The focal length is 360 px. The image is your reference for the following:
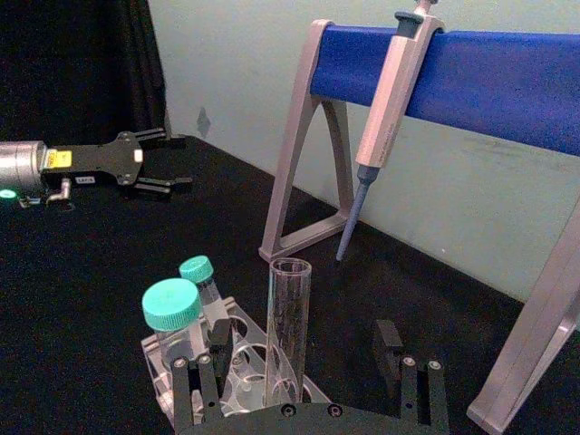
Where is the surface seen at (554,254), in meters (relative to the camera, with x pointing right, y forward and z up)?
(0.172, 0.228, -0.023)

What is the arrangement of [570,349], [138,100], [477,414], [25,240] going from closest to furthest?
[477,414] < [570,349] < [25,240] < [138,100]

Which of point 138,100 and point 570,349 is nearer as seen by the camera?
point 570,349

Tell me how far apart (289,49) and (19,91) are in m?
0.668

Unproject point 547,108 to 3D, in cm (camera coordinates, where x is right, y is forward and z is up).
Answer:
(16.7, 22.7, 7.1)

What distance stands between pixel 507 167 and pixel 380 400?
26.7 centimetres

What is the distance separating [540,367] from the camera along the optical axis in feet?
1.007

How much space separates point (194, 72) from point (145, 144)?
0.463 meters

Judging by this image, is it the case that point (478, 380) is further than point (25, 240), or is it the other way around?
point (25, 240)

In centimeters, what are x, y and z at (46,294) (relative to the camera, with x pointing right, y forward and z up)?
(-27.7, 40.5, -8.7)

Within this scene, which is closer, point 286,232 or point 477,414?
point 477,414

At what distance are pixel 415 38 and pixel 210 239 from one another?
35.8 cm

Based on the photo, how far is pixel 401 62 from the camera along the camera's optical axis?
0.886 ft

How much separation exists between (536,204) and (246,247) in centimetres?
34.0

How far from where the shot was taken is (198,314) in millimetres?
225

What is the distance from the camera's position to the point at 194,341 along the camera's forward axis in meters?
0.229

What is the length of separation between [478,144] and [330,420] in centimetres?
37.5

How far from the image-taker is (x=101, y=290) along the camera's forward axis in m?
0.412

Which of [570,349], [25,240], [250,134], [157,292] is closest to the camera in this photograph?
[157,292]

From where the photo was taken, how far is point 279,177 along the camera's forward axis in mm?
426

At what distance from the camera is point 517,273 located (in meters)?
0.398

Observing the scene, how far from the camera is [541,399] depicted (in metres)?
0.295

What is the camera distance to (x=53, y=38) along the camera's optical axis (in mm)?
818
